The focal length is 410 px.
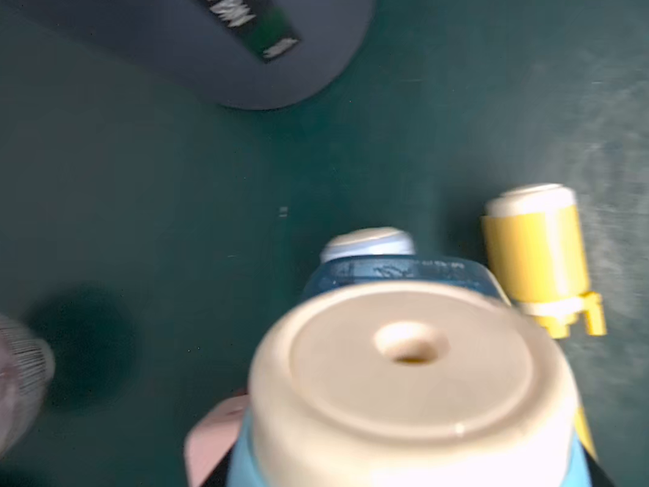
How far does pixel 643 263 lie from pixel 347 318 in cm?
30.8

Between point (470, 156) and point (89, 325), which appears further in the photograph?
point (89, 325)

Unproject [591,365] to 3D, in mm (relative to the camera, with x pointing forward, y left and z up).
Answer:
(289, -203, -88)

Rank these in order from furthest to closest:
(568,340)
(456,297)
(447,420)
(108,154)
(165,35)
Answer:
(108,154)
(568,340)
(165,35)
(456,297)
(447,420)

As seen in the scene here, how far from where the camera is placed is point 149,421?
378 millimetres

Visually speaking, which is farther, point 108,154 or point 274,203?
point 108,154

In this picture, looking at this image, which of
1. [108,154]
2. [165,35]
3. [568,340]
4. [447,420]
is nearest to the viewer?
[447,420]

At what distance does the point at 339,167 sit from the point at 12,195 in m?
0.28

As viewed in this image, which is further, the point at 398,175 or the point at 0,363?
the point at 0,363

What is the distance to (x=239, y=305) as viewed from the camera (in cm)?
35.6

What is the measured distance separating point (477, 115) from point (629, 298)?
6.93 inches

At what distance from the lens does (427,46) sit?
30.9 cm

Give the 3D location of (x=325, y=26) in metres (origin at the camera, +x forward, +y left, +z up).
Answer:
(0.249, -0.002, 0.126)

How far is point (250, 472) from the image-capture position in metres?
0.07

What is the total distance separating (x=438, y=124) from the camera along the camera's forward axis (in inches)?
12.17

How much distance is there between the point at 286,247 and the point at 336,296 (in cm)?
26.2

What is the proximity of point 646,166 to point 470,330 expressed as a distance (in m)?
0.30

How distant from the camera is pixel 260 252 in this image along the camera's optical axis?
1.148ft

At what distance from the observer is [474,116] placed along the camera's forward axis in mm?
302

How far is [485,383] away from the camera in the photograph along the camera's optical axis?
62 millimetres

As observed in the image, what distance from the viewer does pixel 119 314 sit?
382 millimetres

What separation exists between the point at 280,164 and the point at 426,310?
0.28 meters

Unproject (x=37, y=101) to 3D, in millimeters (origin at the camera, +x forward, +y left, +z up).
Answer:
(395, 239, 116)
